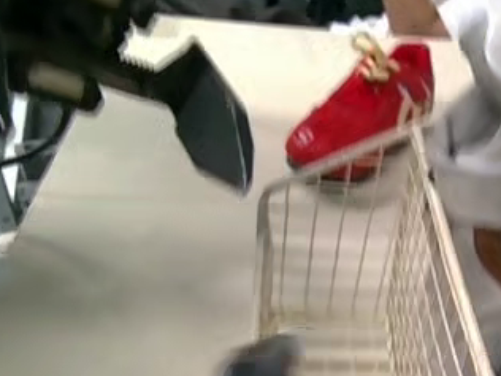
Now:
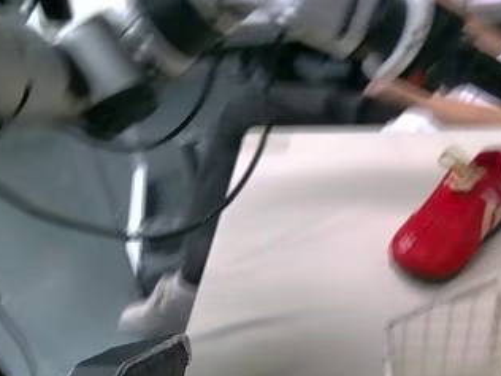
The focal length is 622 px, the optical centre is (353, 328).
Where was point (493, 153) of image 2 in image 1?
[416, 46]
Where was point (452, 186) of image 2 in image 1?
[366, 73]
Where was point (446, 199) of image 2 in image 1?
[357, 88]
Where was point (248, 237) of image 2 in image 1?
[115, 120]
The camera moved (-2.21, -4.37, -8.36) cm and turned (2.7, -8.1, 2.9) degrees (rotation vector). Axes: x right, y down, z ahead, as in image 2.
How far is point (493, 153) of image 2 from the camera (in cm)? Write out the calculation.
Same point in image 1: (416, 46)
Lens distortion: small
Corrected for the turn = (416, 46) rotated by (-2.7, 8.1, -2.9) degrees = (491, 70)
Disparity in y = 70 - 153 = -83 px
Pixels from centre = 70 - 328 = -258 px
Depth = (focal length × move down - pixels from centre × move ahead) / disparity = (622 × (-4.37) - (-258) × (-8.36)) / (-83) = (-2718.14 - 2156.88) / (-83) = -4875.02 / (-83) = 58.7 cm
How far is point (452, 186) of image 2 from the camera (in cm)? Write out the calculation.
Same point in image 1: (366, 73)
Lens distortion: small
Corrected for the turn = (366, 73) rotated by (-2.7, 8.1, -2.9) degrees = (442, 101)
Disparity in y = 101 - 186 = -85 px
Pixels from centre = 101 - 328 = -227 px
Depth = (focal length × move down - pixels from centre × move ahead) / disparity = (622 × (-4.37) - (-227) × (-8.36)) / (-85) = (-2718.14 - 1897.72) / (-85) = -4615.86 / (-85) = 54.3 cm
